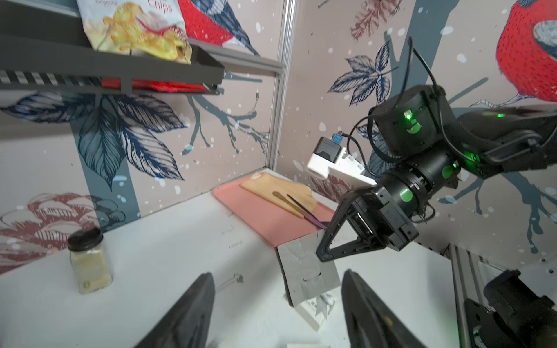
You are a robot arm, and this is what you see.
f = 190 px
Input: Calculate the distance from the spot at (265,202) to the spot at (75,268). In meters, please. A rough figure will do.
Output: ~0.46 m.
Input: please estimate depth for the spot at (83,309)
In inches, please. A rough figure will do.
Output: ~13 in.
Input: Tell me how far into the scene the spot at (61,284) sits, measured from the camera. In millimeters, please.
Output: ~358 mm.
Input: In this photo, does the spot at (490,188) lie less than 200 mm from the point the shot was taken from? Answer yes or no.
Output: No.
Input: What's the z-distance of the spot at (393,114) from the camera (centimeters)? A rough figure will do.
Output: ~23 cm.
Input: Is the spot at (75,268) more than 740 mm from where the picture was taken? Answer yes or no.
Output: No.
